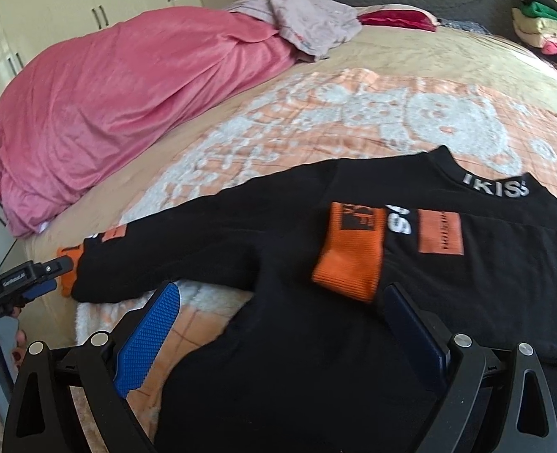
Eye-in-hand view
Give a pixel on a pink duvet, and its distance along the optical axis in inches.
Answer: (122, 105), 15.7 inches
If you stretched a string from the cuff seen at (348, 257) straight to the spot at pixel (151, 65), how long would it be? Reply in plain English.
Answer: From the cuff seen at (348, 257) to the spot at pixel (151, 65) it is 20.2 inches.
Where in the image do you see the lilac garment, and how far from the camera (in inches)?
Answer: (304, 21), 25.8 inches
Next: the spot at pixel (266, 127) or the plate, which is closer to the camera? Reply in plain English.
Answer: I can't spot any plate.
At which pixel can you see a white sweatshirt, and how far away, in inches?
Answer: I'd need a view that shows the white sweatshirt, and this one doesn't.
